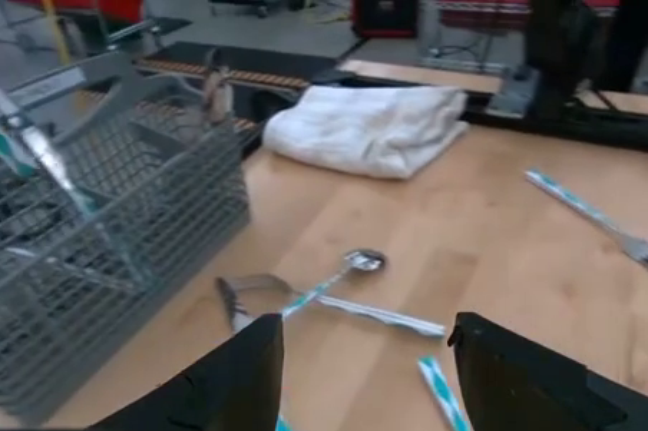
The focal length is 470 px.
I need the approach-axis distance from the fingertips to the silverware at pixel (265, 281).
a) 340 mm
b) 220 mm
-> a)
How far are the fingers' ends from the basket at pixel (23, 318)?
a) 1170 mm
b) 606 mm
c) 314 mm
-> c)
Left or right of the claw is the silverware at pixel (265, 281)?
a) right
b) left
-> b)
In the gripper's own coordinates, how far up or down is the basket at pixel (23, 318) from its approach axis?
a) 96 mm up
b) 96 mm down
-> b)
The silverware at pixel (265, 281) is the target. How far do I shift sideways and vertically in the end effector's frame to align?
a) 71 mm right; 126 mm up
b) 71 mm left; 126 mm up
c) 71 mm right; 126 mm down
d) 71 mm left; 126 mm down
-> d)
